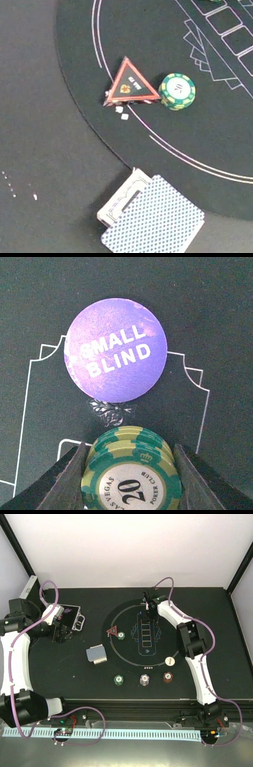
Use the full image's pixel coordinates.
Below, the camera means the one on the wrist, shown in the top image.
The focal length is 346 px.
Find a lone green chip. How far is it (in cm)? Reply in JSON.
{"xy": [177, 90], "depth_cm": 39.7}
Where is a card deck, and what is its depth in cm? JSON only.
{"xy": [154, 227], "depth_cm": 32.5}
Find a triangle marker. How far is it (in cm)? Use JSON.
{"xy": [132, 84], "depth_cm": 39.6}
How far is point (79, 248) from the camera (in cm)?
34.2
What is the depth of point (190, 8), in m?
0.462
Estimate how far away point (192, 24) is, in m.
0.454
